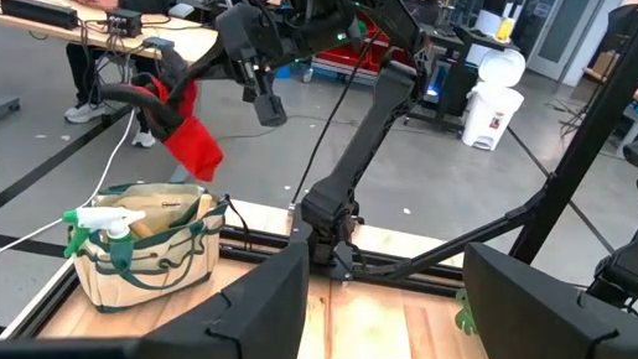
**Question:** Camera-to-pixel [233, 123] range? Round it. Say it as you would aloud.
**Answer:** Eleven feet.

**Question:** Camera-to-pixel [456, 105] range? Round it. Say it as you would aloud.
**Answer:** Thirteen feet.

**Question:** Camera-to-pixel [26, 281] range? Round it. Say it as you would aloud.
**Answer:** Five feet.

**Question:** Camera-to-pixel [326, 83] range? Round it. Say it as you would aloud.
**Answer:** Fifteen feet.

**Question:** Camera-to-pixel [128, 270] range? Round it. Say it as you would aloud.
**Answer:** Two feet.

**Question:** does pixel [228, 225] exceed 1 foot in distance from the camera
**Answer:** Yes.

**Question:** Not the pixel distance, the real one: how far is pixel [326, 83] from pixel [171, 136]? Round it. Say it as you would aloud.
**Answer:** Fourteen feet.

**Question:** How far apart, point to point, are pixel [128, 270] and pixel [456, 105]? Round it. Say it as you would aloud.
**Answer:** Thirteen feet.

